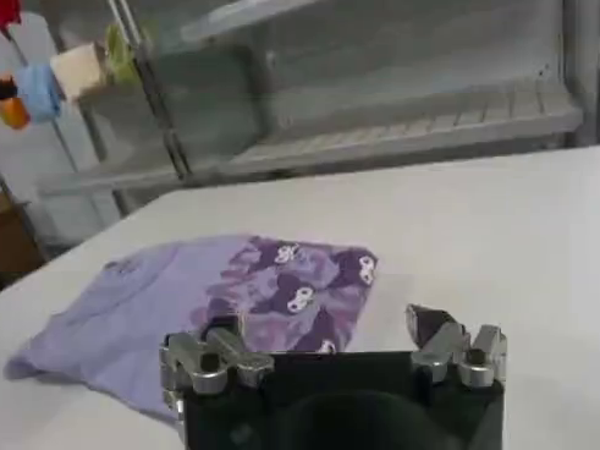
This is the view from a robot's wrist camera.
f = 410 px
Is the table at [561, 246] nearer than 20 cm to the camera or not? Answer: no
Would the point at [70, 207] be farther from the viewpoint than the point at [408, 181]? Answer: yes
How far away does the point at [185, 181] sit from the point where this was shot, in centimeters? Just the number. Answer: 114.7
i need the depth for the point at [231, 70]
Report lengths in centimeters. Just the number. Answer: 130.4
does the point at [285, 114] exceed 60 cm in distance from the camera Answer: yes
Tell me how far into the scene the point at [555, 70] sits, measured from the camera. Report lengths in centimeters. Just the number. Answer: 103.0
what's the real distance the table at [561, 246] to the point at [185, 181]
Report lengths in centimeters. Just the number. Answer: 100.5
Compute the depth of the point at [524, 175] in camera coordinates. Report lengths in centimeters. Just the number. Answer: 43.0
